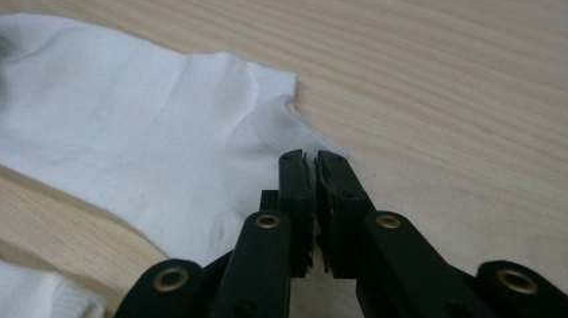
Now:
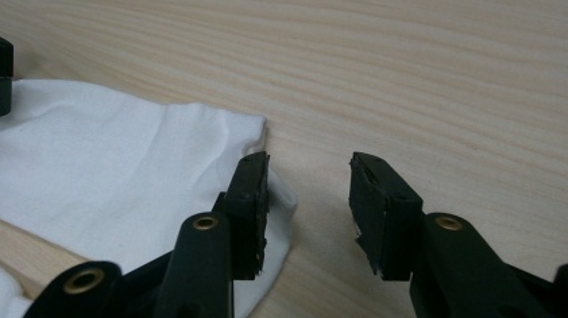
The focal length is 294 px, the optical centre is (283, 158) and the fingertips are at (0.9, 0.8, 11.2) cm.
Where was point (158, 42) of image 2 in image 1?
out of view
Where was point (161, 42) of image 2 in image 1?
out of view
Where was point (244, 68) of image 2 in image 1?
[257, 34]
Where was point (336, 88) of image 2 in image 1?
[353, 63]
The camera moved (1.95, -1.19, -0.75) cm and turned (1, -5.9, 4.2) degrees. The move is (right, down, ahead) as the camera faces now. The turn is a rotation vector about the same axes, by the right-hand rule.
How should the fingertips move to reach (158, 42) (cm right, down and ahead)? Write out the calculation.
Match in image 1: out of view, so can't triangulate
Depth by eye ≈ 18.4 cm
Right of the camera = (x − centre x) × depth / focal length = (158 − 283) × 18.4 / 294 = -7.8 cm
Down from the camera = (y − centre y) × depth / focal length = (42 − 158) × 18.4 / 294 = -7.3 cm
Offset = (right, down, depth) − fingertips = (-7.8, -7.3, 18.4) − (0.9, 0.8, 11.2) = (-8.7, -8.1, 7.2) cm
Between the fingers? no
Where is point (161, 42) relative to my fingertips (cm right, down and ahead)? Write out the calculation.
Match in image 1: out of view, so can't triangulate
Depth by eye ≈ 18.3 cm
Right of the camera = (x − centre x) × depth / focal length = (161 − 283) × 18.3 / 294 = -7.6 cm
Down from the camera = (y − centre y) × depth / focal length = (42 − 158) × 18.3 / 294 = -7.2 cm
Offset = (right, down, depth) − fingertips = (-7.6, -7.2, 18.3) − (0.9, 0.8, 11.2) = (-8.5, -8.0, 7.1) cm
Between the fingers? no
